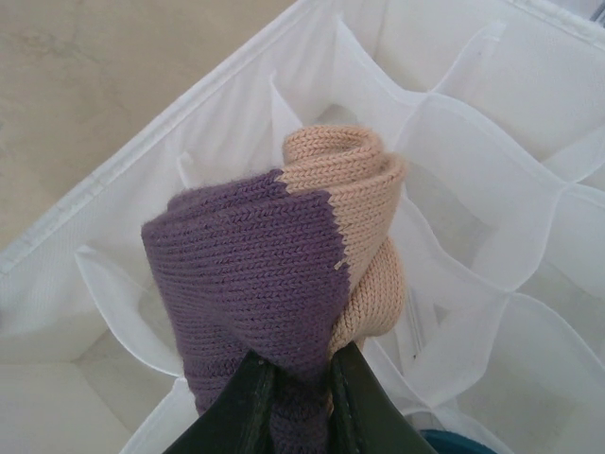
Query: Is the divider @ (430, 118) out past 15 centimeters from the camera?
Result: yep
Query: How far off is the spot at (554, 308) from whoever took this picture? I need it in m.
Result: The depth is 0.228 meters.
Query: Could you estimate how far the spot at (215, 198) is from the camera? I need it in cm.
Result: Around 7.5 centimeters.
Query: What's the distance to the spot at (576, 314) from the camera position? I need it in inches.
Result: Depth: 8.9 inches.
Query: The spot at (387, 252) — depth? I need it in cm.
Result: Somewhere near 8.4 centimeters.
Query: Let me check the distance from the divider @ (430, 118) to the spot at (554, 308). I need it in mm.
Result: Best guess: 140 millimeters.
